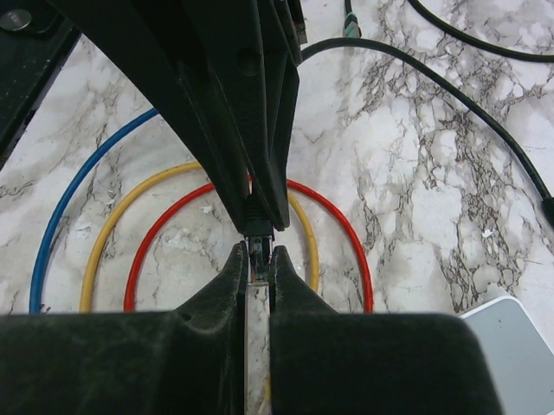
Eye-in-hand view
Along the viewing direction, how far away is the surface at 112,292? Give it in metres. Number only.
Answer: 0.240
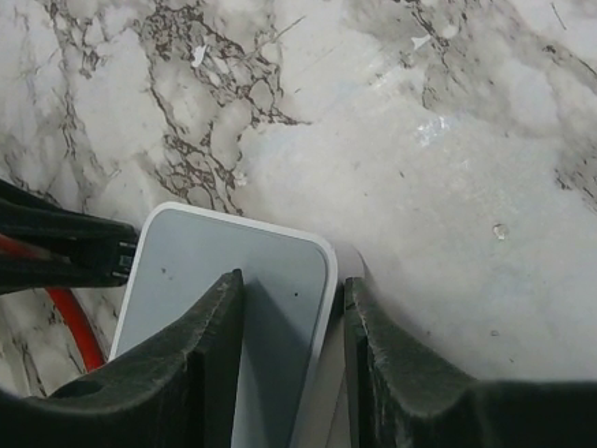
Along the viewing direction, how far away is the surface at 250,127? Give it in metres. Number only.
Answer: 0.190
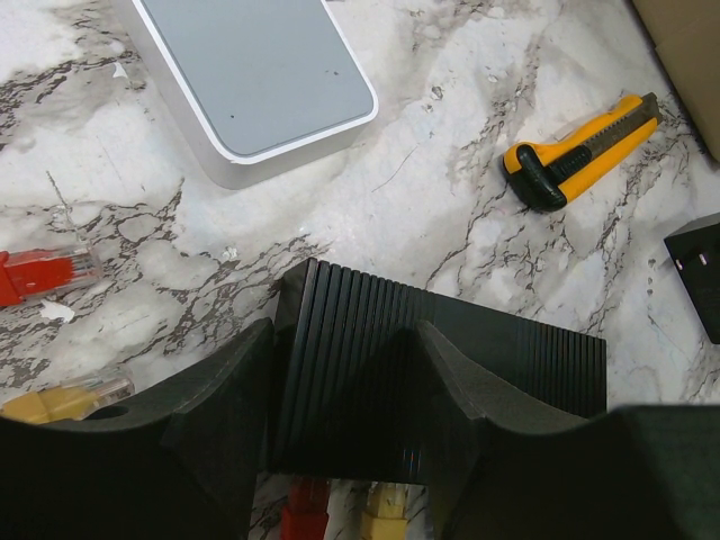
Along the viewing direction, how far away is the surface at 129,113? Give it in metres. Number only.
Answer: 0.153
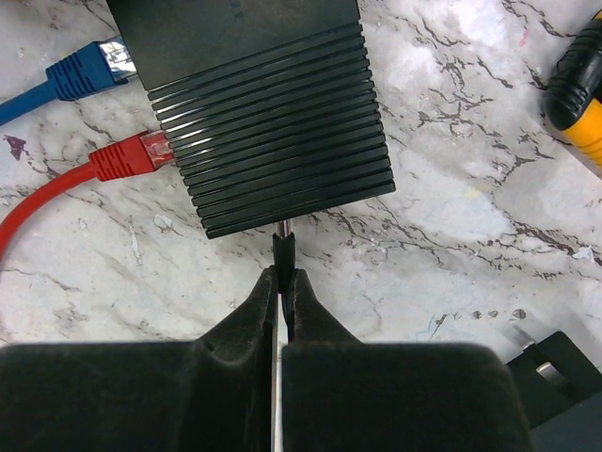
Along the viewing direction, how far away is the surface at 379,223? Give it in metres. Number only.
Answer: 0.152
